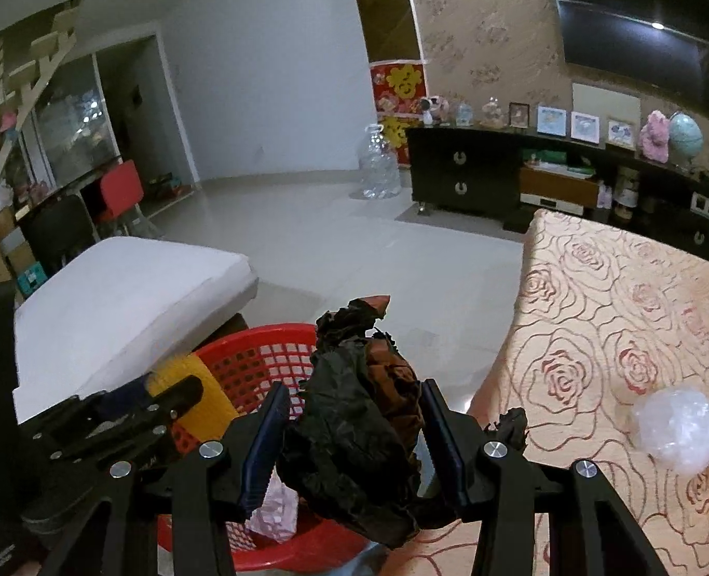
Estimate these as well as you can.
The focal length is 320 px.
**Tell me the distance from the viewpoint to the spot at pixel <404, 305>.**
About 1.00 metres

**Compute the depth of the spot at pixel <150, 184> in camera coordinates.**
About 3.42 metres

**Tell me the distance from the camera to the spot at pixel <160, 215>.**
About 2.78 metres

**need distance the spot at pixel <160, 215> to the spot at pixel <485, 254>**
About 3.02 metres

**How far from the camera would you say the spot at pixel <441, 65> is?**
About 1.38 metres

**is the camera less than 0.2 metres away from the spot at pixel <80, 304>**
No

